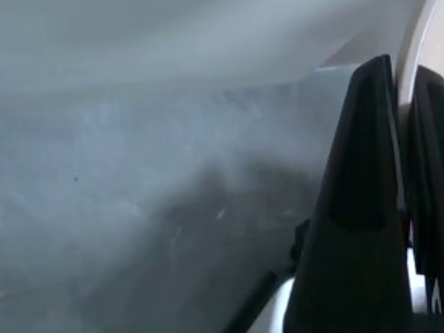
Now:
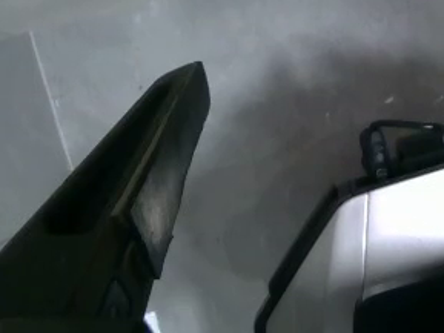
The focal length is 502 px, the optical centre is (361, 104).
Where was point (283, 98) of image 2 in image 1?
[210, 200]
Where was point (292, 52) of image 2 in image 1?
[225, 160]
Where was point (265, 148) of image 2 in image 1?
[187, 245]
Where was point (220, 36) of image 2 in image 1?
[162, 140]
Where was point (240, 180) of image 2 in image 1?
[159, 275]
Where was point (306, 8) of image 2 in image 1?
[240, 124]
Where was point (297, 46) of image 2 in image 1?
[228, 156]
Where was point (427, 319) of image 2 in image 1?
out of view
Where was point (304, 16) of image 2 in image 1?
[238, 130]
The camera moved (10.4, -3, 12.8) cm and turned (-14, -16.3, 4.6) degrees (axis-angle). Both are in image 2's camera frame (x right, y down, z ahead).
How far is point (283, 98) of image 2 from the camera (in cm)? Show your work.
In image 1: (210, 200)
Lens distortion: small
With the camera's turn undone = (210, 200) rotated by (14, 16.3, -4.6) degrees = (362, 80)
Parallax in x = 362 - 283 = 79 px
Pixels from centre = 362 - 361 = 1 px
Depth = (focal length * move right - pixels from centre * move ahead) / parallax = (502 * 10.4 - 1 * 12.8) / 79 = (5220.8 - 12.8) / 79 = 5208 / 79 = 65.9 cm
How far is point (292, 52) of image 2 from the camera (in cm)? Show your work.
In image 1: (225, 160)
Lens distortion: small
With the camera's turn undone = (225, 160) rotated by (14, 16.3, -4.6) degrees = (371, 41)
Parallax in x = 371 - 292 = 79 px
Pixels from centre = 371 - 361 = 10 px
Depth = (focal length * move right - pixels from centre * move ahead) / parallax = (502 * 10.4 - 10 * 12.8) / 79 = (5220.8 - 128) / 79 = 5092.8 / 79 = 64.5 cm
